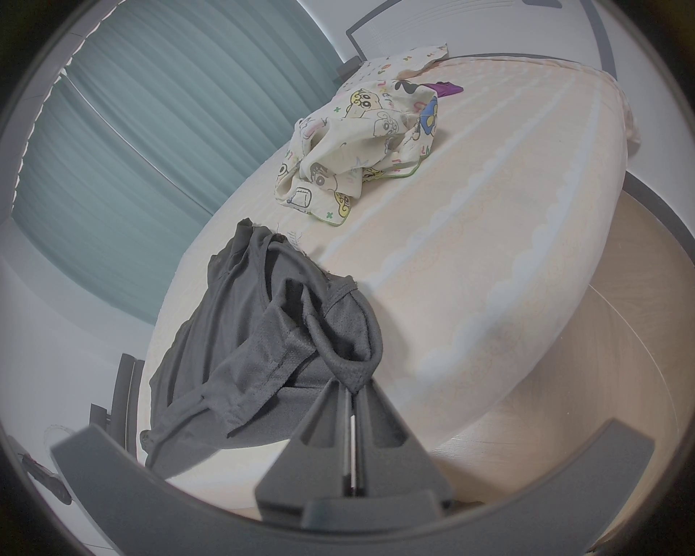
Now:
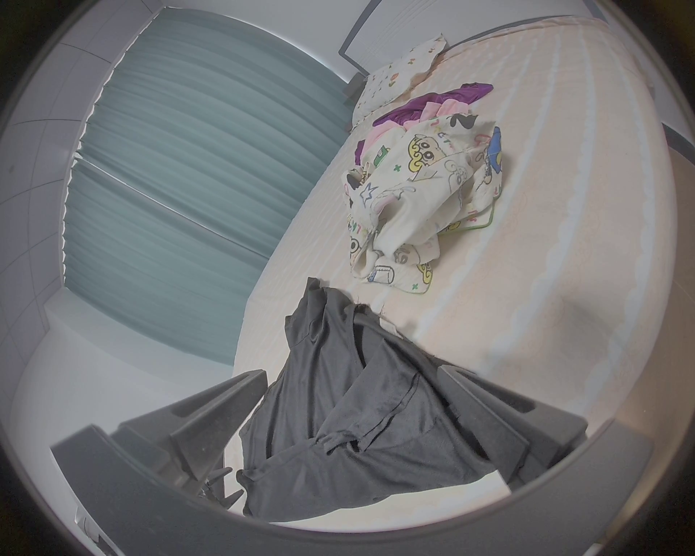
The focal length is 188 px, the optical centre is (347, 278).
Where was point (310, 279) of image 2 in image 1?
[242, 219]
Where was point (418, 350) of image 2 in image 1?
[317, 266]
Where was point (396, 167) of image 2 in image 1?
[336, 109]
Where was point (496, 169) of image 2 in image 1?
[426, 130]
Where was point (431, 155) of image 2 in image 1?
[368, 105]
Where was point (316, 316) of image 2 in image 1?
[239, 250]
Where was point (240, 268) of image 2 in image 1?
[184, 221]
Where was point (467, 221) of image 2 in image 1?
[391, 170]
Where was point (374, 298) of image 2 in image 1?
[294, 232]
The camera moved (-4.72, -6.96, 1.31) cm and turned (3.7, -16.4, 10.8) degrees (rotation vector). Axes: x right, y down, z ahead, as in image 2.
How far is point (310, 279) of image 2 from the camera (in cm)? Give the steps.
In image 1: (242, 219)
Lens distortion: too large to triangulate
Depth ≈ 43.7 cm
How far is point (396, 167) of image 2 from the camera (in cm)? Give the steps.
In image 1: (336, 109)
Lens distortion: too large to triangulate
Depth ≈ 17.3 cm
